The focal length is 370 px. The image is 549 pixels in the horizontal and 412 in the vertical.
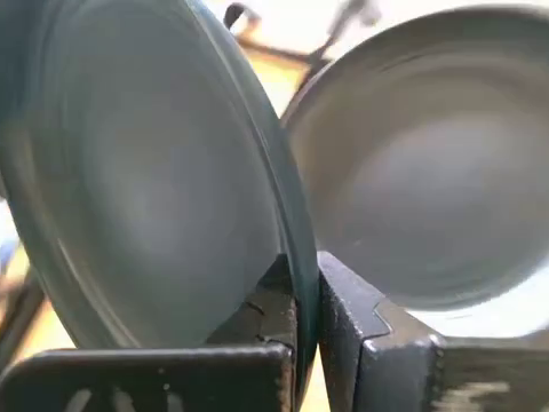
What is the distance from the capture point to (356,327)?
0.064m

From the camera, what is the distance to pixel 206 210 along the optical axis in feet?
0.486

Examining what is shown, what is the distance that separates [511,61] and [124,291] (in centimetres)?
22.1

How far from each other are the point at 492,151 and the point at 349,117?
8.9 cm

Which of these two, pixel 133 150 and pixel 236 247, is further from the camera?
pixel 133 150

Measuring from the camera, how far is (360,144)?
23.4 cm

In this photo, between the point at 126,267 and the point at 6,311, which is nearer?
the point at 126,267

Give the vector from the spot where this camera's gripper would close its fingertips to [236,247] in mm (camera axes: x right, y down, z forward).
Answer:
(-24, -3, 31)

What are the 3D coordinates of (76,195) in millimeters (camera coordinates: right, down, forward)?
(-99, -5, 184)

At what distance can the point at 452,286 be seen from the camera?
0.598ft

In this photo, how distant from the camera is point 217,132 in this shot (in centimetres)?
13.3

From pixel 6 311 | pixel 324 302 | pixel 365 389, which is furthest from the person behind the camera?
pixel 6 311

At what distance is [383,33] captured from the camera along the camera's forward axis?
23.3 cm

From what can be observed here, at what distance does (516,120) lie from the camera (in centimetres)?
18.4

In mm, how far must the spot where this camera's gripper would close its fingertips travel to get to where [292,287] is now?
29

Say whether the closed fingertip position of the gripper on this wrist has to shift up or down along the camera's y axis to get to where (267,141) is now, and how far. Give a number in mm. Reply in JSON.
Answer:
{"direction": "up", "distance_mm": 33}

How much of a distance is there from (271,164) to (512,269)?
5.69 inches

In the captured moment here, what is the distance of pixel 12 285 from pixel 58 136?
0.693m

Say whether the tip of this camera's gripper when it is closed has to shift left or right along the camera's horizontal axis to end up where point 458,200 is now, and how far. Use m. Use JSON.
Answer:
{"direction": "right", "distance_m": 0.085}

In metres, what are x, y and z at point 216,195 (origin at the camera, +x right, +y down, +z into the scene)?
(-0.022, -0.004, 0.143)

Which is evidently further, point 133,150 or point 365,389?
point 133,150

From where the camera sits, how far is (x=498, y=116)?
19.0 cm

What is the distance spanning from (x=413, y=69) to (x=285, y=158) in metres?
0.173

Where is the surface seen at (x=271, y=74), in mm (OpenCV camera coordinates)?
(-4, -188, 533)

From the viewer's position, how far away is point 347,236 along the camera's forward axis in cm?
22.0

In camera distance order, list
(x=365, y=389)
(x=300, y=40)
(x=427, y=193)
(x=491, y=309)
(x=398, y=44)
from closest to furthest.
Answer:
1. (x=365, y=389)
2. (x=491, y=309)
3. (x=427, y=193)
4. (x=398, y=44)
5. (x=300, y=40)

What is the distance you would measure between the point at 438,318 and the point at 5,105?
0.736ft
